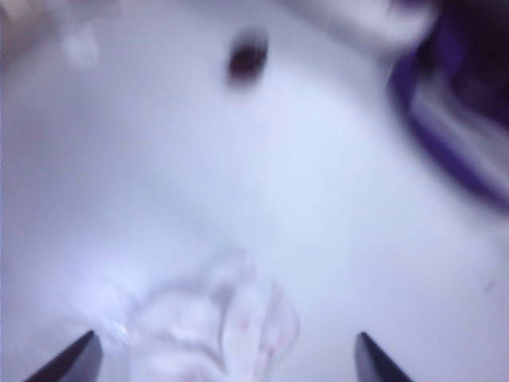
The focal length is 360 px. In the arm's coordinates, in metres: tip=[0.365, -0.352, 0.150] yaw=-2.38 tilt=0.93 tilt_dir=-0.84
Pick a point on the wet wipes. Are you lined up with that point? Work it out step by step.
Wet wipes: pixel (215, 326)
Spot straight below the gripper: (231, 346)
Gap right in the picture ≈ -0.009 m
Gap up in the picture ≈ 0.010 m
Picture right, in the arm's axes = (cos(yaw), sin(yaw)) = (cos(-2.38), sin(-2.38)) = (-0.724, -0.690)
Picture up, in the arm's axes = (-sin(yaw), cos(yaw)) = (0.690, -0.724)
Move = gap right * picture right + gap up * picture up = -0.009 * (-0.724, -0.690) + 0.010 * (0.690, -0.724) = (0.013, -0.001) m
Goal = tip + move = (0.365, -0.352) + (0.013, -0.001) = (0.378, -0.353) m
Distance to move = sqrt(0.013^2 + (-0.001)^2) = 0.013 m
Lined up (within 0.02 m)? 0.013 < 0.02, so yes
